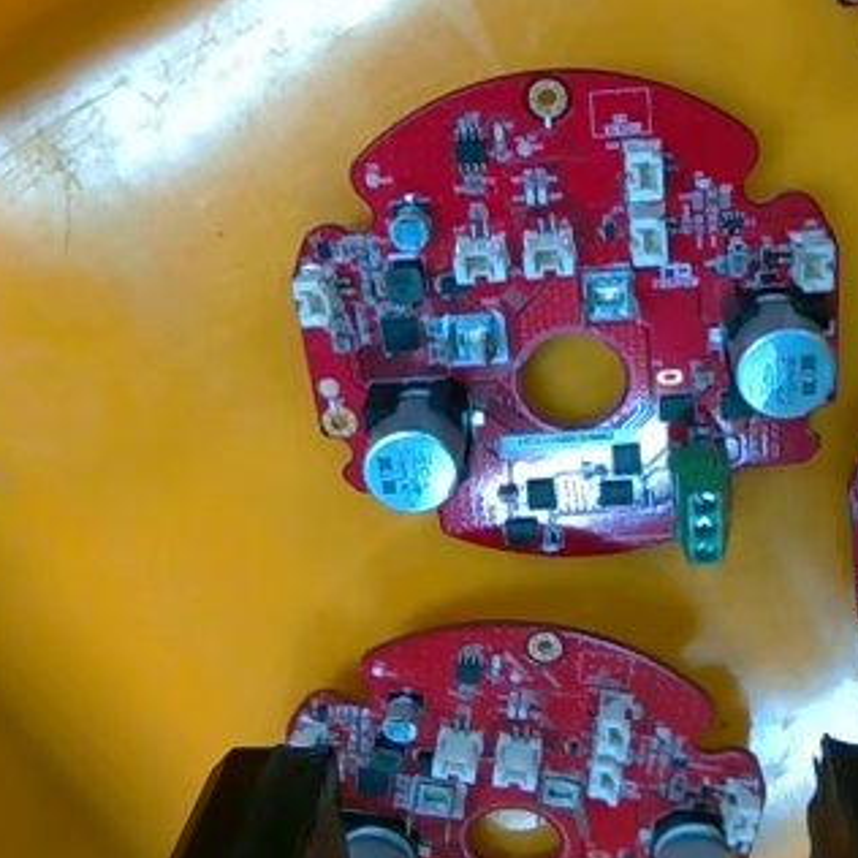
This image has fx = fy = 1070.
1. How wide does the hand have to open to take the circuit board seen at (476, 234)?
A. 0.151 meters
B. 0.088 meters
B
2. Work out how far the circuit board seen at (476, 234) is from the camera's viewpoint.
A. 0.082 meters
B. 0.175 meters
B
